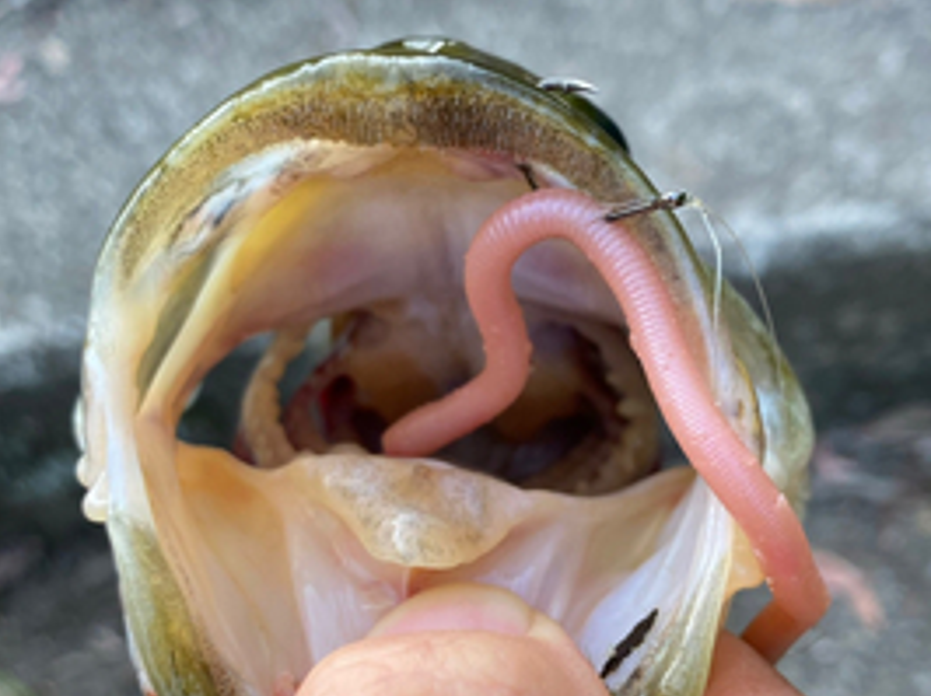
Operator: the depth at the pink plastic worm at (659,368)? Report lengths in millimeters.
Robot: Roughly 136 mm from the viewpoint.
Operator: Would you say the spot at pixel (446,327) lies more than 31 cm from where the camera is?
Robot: no
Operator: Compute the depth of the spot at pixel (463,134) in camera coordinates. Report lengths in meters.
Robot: That's 0.134 m.
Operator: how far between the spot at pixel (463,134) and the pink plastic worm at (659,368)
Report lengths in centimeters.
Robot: It comes to 2.2 cm.
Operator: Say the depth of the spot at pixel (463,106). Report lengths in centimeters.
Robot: Maybe 13.3 cm.
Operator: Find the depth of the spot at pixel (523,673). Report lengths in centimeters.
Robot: 13.0 cm or so.
